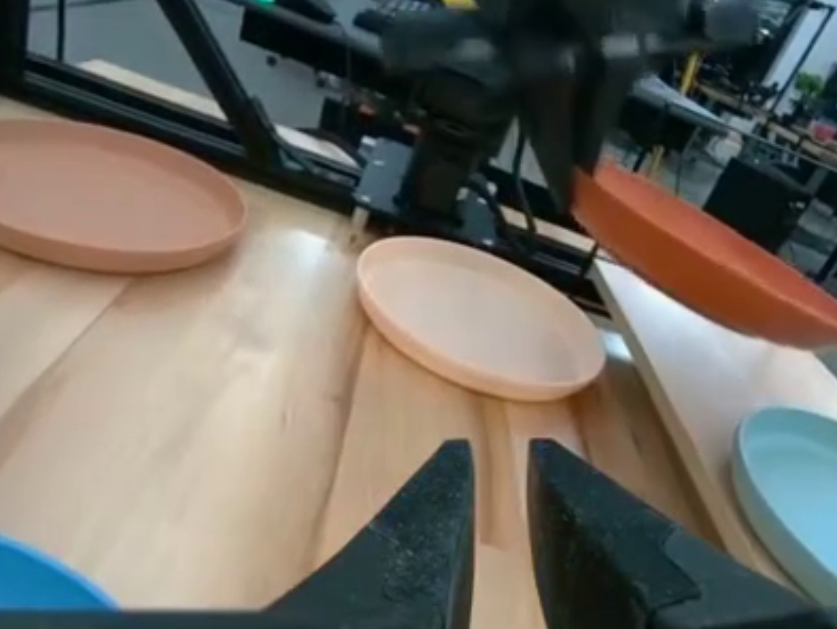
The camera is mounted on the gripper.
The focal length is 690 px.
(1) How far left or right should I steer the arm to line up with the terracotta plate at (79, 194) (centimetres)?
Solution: left by 25.1
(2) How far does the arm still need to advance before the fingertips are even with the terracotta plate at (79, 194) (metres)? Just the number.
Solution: 0.364
